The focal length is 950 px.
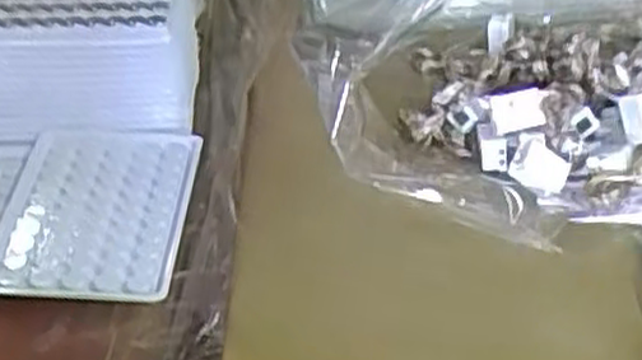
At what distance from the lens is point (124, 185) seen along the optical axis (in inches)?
21.03

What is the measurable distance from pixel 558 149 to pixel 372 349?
0.483 ft

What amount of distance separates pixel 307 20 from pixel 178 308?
20.4cm

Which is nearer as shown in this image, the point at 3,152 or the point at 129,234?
the point at 129,234

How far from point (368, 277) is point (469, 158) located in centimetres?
9.7

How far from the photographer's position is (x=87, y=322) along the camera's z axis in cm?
47.1

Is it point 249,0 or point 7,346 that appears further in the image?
point 249,0

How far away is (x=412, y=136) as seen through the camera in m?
0.514

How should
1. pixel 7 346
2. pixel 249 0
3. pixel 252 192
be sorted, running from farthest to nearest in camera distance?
pixel 249 0 > pixel 252 192 > pixel 7 346

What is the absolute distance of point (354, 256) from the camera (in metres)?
0.458

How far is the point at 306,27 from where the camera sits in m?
0.584

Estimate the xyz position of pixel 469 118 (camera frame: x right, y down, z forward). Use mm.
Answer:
(79, -33, 502)

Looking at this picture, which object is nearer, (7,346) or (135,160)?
(7,346)

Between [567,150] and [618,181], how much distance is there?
1.43 inches

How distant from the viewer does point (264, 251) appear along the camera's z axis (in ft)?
1.545

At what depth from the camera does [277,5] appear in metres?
0.629

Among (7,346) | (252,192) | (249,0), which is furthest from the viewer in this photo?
(249,0)

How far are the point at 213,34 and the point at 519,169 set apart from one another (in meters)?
0.286

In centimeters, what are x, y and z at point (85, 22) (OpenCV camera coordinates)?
(-13.3, -8.9, 54.1)

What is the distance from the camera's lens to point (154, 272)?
0.473 m

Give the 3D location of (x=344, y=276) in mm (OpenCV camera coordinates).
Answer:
(11, 46, 447)

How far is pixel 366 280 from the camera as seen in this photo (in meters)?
0.441

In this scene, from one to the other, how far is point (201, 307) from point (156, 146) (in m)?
0.112
